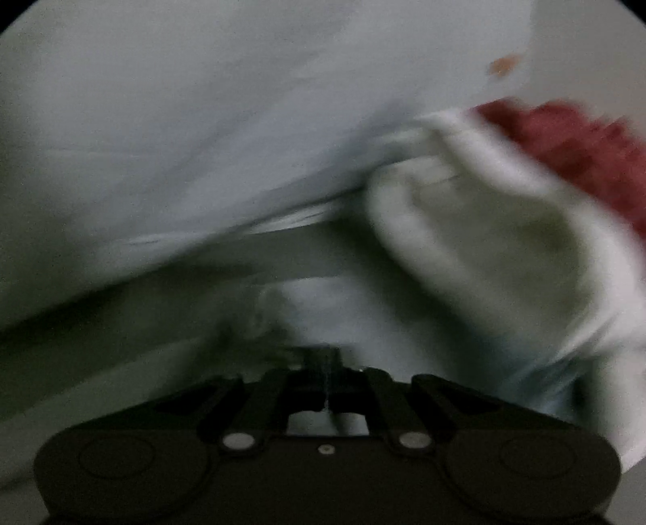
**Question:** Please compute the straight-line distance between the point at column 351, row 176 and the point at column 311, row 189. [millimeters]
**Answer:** Just about 44 mm.

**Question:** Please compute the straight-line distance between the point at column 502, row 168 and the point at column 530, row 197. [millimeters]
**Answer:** Just about 25 mm.

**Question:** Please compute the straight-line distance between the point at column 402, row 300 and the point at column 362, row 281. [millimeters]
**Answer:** Just about 34 mm.

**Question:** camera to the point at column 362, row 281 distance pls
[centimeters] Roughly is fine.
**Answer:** 22 cm.

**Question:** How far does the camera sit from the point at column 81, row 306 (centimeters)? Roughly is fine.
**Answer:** About 19 cm from the camera.

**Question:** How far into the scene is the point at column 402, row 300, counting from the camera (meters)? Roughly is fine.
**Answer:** The point at column 402, row 300 sits about 0.21 m away.

